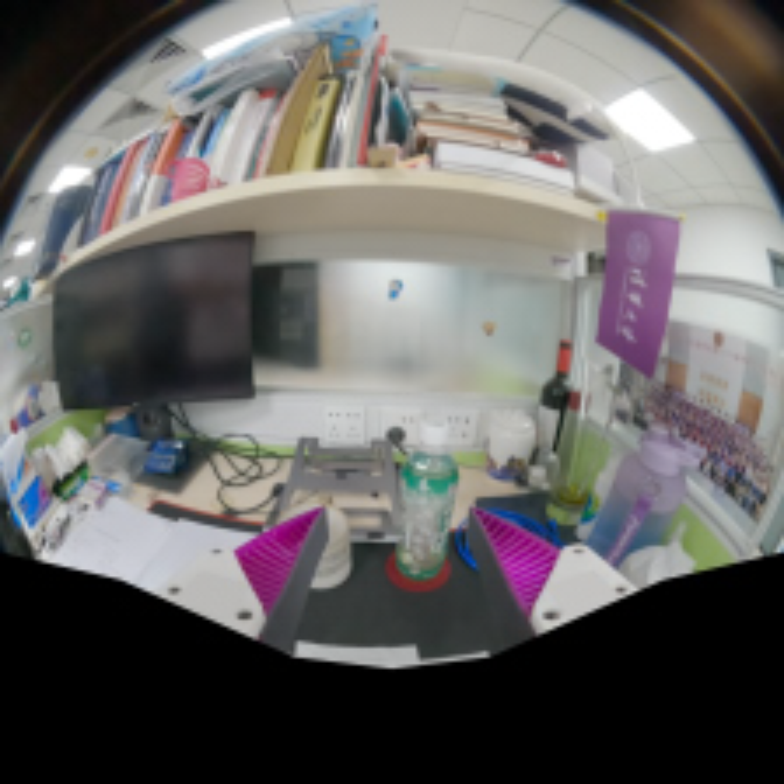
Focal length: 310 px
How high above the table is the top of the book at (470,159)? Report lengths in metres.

0.521m.

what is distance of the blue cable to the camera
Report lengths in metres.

0.401m.

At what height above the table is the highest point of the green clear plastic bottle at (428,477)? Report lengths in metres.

0.213m.

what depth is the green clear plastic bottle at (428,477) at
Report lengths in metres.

0.280m.

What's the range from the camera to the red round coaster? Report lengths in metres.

0.351m.

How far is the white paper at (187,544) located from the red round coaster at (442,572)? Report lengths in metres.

0.373m.

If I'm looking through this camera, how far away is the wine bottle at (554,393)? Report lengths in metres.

0.536m.

